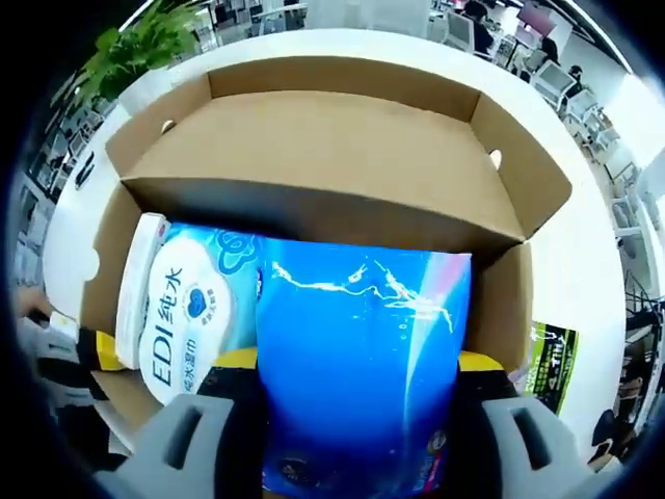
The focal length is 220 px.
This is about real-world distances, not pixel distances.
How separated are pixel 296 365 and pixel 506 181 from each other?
155mm

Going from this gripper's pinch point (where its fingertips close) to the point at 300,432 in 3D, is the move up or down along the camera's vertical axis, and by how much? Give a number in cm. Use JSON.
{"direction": "down", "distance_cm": 1.9}

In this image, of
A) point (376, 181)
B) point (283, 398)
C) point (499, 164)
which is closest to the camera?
point (283, 398)

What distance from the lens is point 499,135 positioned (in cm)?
11.7

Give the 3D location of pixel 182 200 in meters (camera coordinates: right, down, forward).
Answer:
(-0.114, -0.037, 0.115)

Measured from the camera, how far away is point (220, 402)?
0.06 meters

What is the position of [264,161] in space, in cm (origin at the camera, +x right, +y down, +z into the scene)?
(-4.4, -4.8, 10.1)

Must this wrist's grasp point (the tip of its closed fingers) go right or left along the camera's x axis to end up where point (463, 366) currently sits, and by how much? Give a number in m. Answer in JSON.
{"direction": "right", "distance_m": 0.042}

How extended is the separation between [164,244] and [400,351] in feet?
0.50

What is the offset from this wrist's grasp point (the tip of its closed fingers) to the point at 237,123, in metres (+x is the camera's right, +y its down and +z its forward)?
(-0.097, -0.156, 0.003)

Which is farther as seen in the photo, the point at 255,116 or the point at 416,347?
the point at 255,116

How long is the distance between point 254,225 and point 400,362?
11.0 centimetres

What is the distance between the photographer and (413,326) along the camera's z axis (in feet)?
0.26

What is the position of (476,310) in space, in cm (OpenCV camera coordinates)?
(7.6, 3.4, 11.2)

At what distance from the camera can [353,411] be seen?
0.231 feet

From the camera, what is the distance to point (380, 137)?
123 millimetres

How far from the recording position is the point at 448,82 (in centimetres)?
14.1

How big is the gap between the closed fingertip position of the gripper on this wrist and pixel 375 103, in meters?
0.19

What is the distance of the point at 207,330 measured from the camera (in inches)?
3.71

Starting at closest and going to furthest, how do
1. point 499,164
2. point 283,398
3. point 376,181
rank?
point 283,398, point 376,181, point 499,164

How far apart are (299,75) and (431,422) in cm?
28.2

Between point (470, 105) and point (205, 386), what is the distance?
27.9cm

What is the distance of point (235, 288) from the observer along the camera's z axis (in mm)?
108

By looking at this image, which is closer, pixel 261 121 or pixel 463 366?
pixel 463 366

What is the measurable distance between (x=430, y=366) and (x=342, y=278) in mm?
51

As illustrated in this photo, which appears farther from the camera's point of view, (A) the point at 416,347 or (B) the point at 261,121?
(B) the point at 261,121

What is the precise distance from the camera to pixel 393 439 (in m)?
0.07
